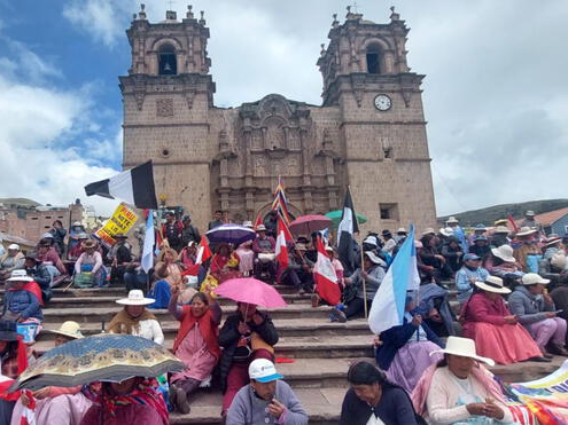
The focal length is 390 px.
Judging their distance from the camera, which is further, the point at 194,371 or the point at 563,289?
the point at 563,289

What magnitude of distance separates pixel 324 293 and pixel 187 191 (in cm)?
1566

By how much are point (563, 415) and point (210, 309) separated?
344 centimetres

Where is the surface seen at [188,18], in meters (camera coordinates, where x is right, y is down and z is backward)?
(-5.62, -11.44, -22.99)

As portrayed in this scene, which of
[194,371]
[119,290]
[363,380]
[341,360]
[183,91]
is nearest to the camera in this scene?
[363,380]

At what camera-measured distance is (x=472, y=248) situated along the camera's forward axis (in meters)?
8.80

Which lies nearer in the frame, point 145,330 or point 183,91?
point 145,330

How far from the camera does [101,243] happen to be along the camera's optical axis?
1035 centimetres

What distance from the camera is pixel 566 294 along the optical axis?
5.52m

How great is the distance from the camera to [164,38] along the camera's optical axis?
903 inches

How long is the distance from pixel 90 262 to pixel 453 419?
7.52 metres

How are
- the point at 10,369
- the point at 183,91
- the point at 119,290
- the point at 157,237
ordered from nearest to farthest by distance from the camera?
the point at 10,369 → the point at 119,290 → the point at 157,237 → the point at 183,91

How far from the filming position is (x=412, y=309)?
14.3 ft

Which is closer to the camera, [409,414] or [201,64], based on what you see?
[409,414]

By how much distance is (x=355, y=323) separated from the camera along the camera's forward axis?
598cm

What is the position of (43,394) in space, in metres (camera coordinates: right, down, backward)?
(-1.96, 1.48, -3.16)

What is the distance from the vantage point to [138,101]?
70.7 feet

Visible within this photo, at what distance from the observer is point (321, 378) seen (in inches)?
176

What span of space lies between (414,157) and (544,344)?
18.4 m

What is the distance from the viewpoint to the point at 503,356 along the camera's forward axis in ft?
15.6

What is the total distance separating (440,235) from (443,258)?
2.23 m

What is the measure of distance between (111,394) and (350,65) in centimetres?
2374

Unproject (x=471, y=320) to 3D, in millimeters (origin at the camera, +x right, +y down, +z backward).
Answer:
(2430, 1401, -5066)
